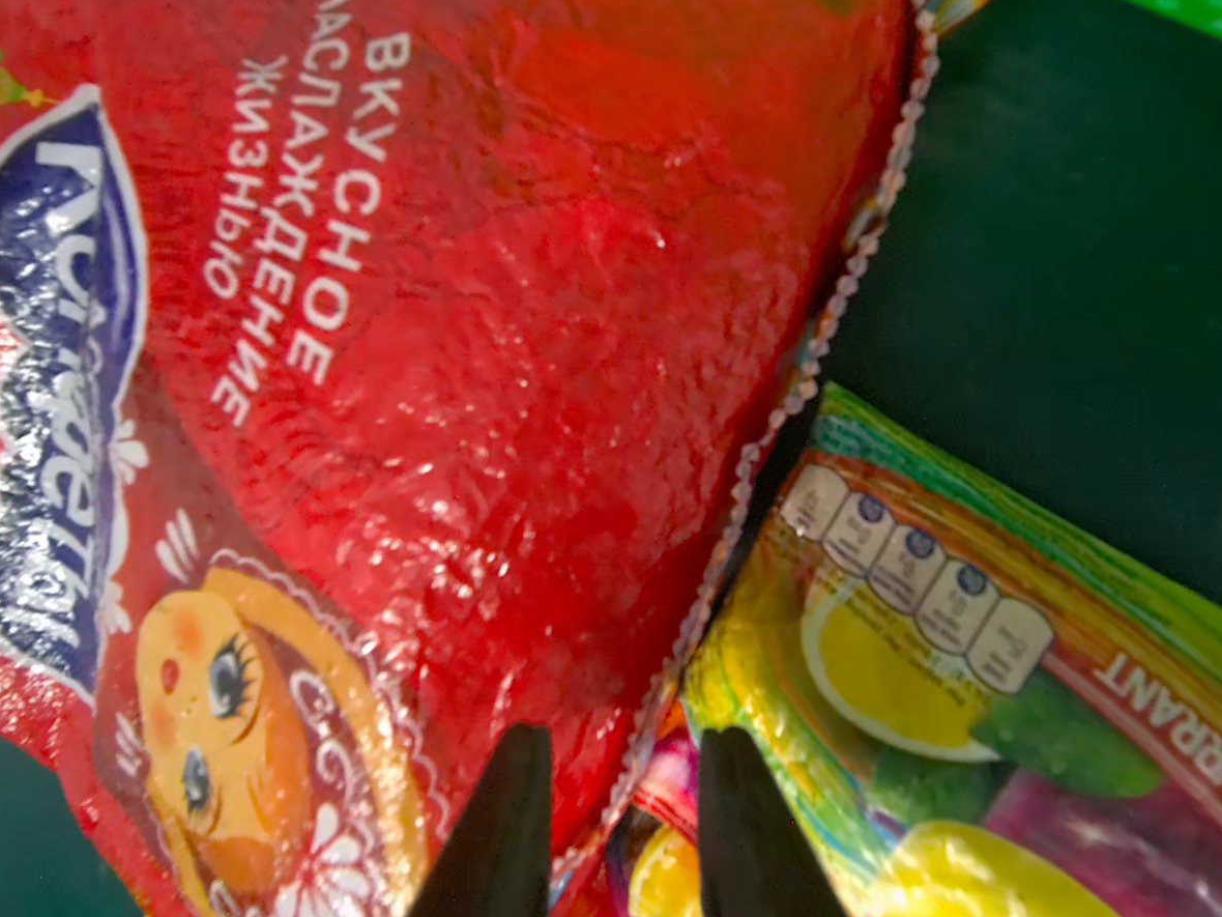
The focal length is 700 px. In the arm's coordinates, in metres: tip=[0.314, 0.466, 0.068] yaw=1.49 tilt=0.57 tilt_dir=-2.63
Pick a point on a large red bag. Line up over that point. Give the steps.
Large red bag: pixel (390, 173)
Going straight down, the gripper lands at: (621, 738)
Error right in the image ≈ -0.033 m
Error up in the image ≈ 0.080 m
Image right, in the arm's axes = (cos(yaw), sin(yaw)) = (cos(1.49), sin(1.49)) = (0.081, 0.997)
Image up, in the arm's axes = (-sin(yaw), cos(yaw)) = (-0.997, 0.081)
Move = error right × image right + error up × image up = -0.033 × (0.081, 0.997) + 0.080 × (-0.997, 0.081) = (-0.082, -0.026) m
New position = tip + move = (0.314, 0.466) + (-0.082, -0.026) = (0.232, 0.440) m
Length of the move = √((-0.082)² + (-0.026)²) = 0.086 m
Lined up before moving (within 0.02 m)? 0.086 ≥ 0.02, so no
